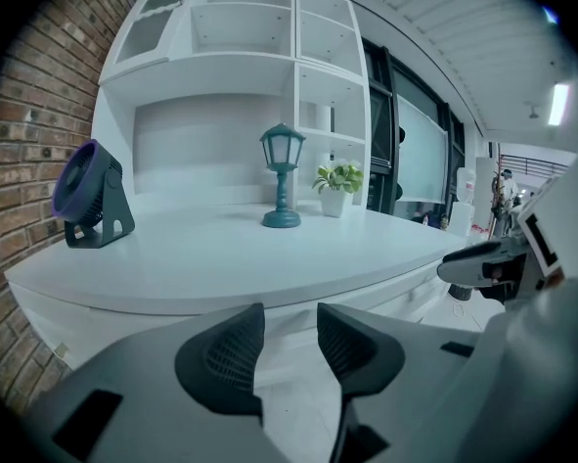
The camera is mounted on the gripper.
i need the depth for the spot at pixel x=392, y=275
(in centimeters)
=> 13.5 cm
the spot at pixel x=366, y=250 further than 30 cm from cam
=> no
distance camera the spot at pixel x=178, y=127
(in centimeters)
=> 50.8 cm
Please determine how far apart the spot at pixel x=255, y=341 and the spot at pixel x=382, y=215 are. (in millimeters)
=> 476 mm
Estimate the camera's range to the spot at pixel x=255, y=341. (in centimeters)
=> 9.6 cm
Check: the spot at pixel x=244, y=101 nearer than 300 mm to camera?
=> no
